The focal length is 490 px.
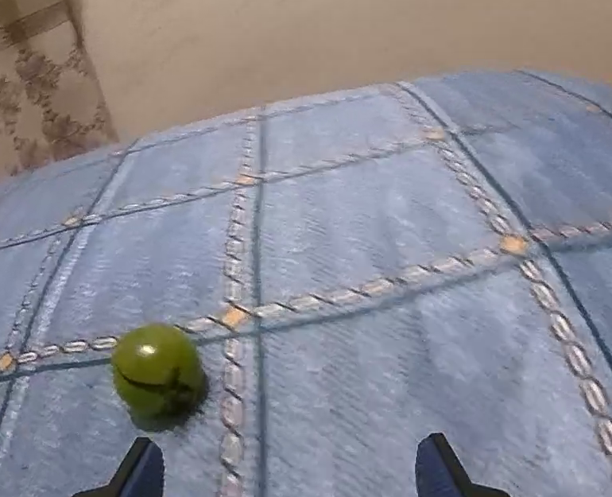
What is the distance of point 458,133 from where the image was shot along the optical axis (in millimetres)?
302

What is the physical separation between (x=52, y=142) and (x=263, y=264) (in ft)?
3.110

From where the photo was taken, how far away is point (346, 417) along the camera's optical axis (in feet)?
0.518

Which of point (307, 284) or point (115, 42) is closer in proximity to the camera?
point (307, 284)

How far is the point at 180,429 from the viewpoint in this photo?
16.5 centimetres

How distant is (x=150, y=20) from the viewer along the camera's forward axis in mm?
930

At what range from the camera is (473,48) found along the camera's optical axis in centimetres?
95.7

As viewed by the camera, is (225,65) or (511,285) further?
(225,65)

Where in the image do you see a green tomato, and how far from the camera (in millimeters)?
[157, 378], 158 millimeters

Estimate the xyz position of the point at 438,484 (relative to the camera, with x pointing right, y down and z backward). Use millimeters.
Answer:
(30, 51, -97)

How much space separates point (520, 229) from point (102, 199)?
28.1 cm

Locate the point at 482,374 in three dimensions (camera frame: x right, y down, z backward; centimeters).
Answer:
(6.2, 4.2, -15.7)

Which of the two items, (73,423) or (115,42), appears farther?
(115,42)

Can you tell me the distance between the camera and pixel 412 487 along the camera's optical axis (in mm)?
132

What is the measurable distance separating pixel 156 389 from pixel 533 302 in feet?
0.472

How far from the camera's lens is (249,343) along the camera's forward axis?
194mm

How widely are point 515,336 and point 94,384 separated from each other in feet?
0.563

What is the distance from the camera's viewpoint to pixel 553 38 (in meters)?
0.925
